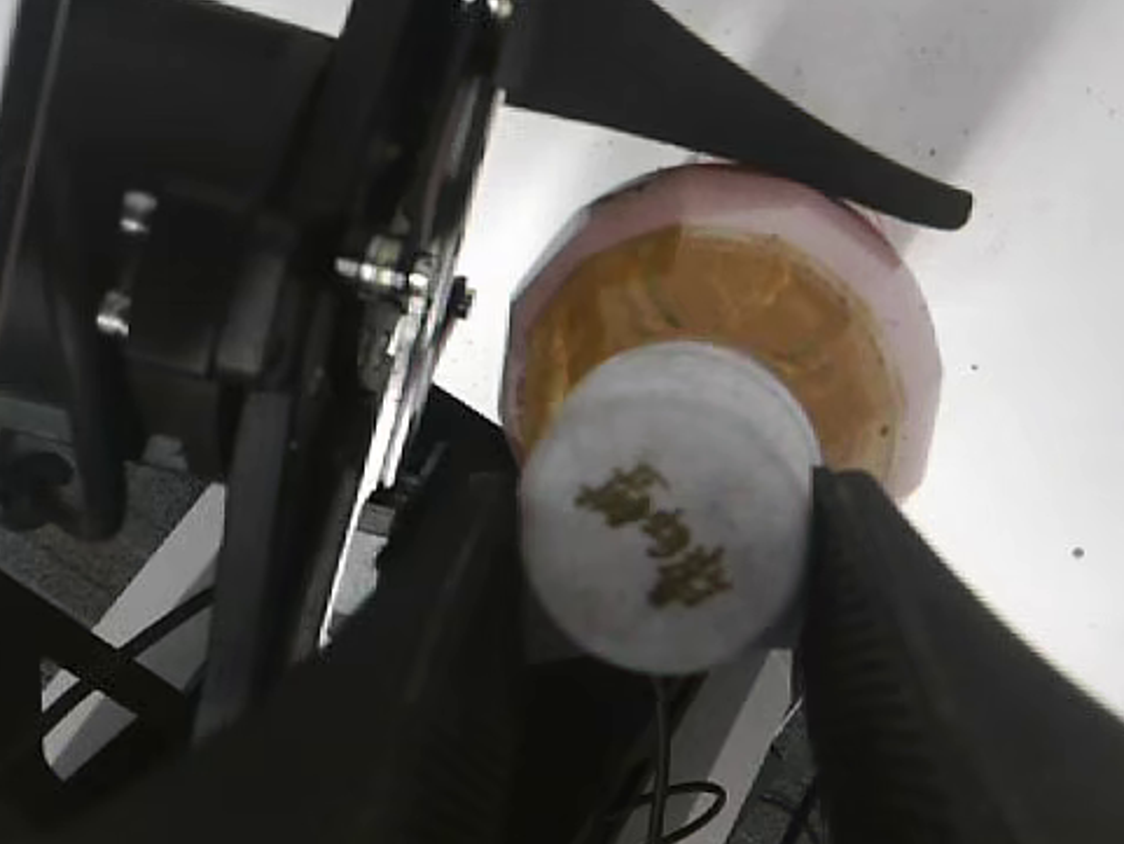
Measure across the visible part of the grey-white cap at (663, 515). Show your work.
Physical size: about 3.3 cm
Edges: (642, 669), (688, 342)
Apparent size = sqrt((688 - 642)^2 + (669 - 342)^2) = 330 px
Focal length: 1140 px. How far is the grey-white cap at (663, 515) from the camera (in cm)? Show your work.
Depth = focal length * physical size / apparent size = 1140 * 3.3 / 330 = 11.4 cm
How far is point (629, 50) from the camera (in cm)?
15.1
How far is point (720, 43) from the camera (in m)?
0.310
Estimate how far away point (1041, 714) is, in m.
0.076
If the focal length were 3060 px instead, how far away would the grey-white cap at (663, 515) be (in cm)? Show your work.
Depth = focal length * physical size / apparent size = 3060 * 3.3 / 330 = 30.6 cm
